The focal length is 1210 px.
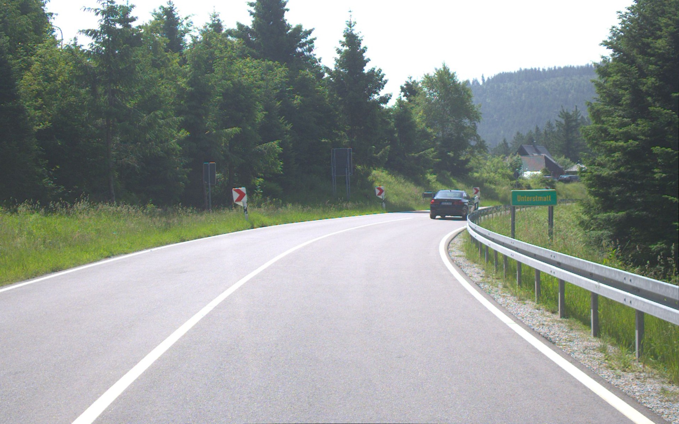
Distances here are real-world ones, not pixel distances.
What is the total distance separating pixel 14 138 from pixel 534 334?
2913cm

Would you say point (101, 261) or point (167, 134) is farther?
point (167, 134)

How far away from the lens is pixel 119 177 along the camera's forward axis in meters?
46.6

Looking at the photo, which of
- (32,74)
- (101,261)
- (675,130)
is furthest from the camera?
(32,74)

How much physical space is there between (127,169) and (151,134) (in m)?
4.11

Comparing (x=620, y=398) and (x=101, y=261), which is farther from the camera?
(x=101, y=261)

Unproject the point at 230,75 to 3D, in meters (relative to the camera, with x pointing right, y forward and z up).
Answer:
(-5.42, 61.66, 6.68)

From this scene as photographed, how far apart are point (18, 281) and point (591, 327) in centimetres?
1020

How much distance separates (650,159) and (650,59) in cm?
325

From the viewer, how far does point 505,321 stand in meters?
14.0

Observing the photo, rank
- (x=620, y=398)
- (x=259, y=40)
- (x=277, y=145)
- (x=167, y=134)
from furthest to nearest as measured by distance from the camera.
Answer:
(x=259, y=40) → (x=277, y=145) → (x=167, y=134) → (x=620, y=398)

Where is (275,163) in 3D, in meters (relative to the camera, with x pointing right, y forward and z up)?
(-3.16, 62.14, 2.26)

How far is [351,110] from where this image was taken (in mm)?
79984

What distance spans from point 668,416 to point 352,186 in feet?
218

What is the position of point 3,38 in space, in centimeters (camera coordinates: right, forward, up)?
(-1079, 3917, 544)

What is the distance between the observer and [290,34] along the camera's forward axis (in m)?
79.8

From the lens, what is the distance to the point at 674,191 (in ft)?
121

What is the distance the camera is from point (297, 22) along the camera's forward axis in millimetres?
79366

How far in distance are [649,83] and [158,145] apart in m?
19.3

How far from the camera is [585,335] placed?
43.3 feet

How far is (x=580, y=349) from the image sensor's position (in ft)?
39.1

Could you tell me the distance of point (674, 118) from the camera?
119 ft

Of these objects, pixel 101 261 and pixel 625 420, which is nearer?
pixel 625 420
